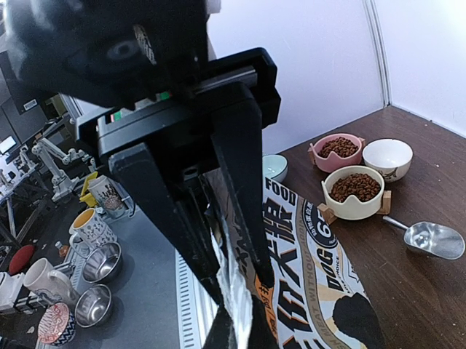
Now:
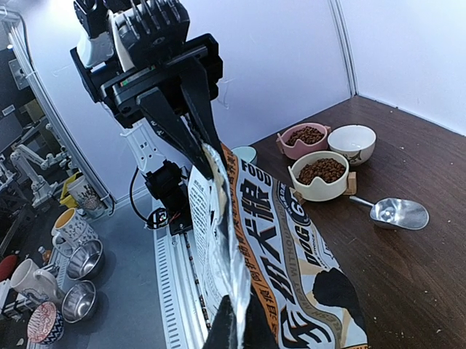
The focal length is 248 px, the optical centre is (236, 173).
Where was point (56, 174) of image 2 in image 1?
[78, 167]
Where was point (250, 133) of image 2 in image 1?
[281, 139]
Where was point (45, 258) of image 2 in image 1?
[62, 253]
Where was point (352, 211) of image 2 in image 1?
[384, 233]
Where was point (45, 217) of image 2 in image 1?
[65, 209]
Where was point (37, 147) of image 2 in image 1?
[61, 139]
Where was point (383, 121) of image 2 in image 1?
[417, 135]
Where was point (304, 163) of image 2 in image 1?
[337, 177]
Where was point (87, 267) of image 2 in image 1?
[104, 269]
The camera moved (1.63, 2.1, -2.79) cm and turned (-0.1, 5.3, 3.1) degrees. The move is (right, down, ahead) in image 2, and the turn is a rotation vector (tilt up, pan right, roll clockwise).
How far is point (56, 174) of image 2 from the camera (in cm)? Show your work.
Same point in image 1: (78, 167)
Lens distortion: too large to triangulate
Depth by eye ≈ 114.0 cm
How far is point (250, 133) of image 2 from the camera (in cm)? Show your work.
Same point in image 1: (281, 139)
Lens distortion: small
With the camera's turn undone = (281, 139) rotated by (0.1, -5.3, -3.1) degrees = (256, 137)
Disparity in x = 256 - 250 = 6 px, too small to triangulate
Depth by eye ≈ 84.9 cm
